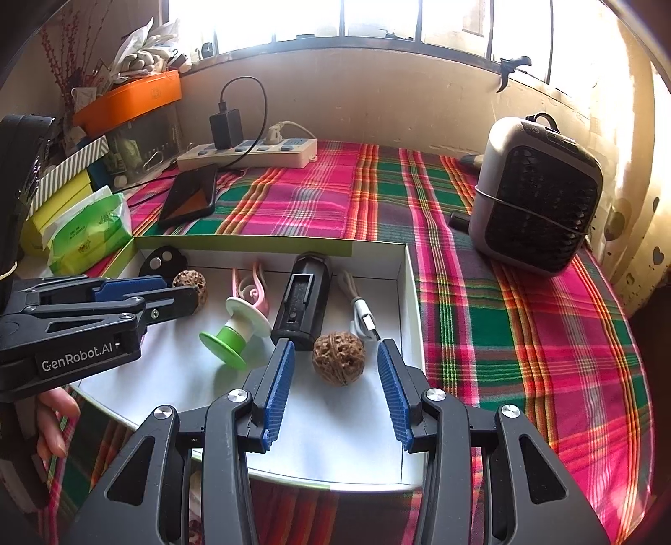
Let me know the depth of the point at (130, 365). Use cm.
The depth is 13.7 cm.
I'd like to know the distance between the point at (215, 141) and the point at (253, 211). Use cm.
Around 21.7 cm, point to point.
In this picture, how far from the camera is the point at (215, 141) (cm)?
Somewhere near 35.9 cm.
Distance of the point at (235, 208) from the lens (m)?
The camera is 0.271 m from the point at (235, 208).
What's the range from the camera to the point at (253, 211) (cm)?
26.7 cm.
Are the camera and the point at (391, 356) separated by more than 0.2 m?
No.
